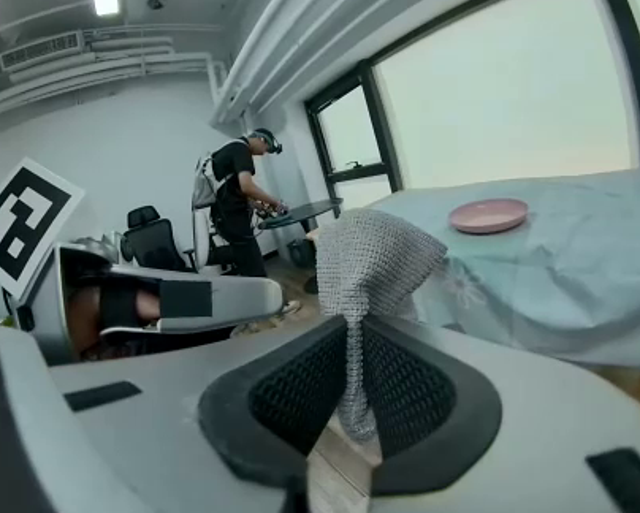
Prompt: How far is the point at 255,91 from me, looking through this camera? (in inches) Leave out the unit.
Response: 81.0

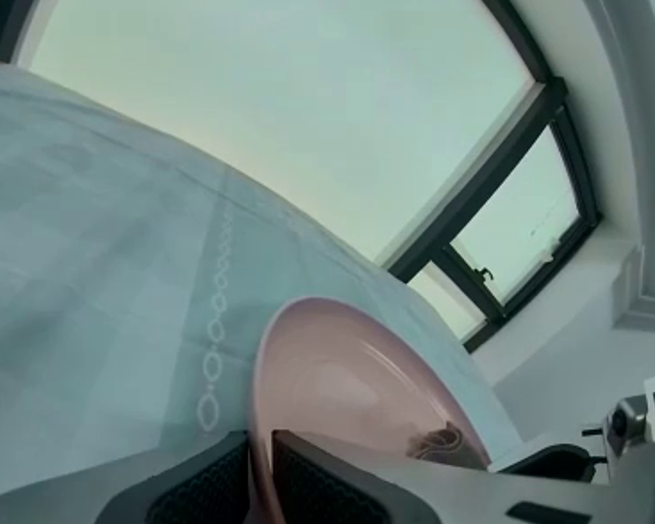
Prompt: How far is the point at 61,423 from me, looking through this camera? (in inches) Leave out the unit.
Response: 2.1

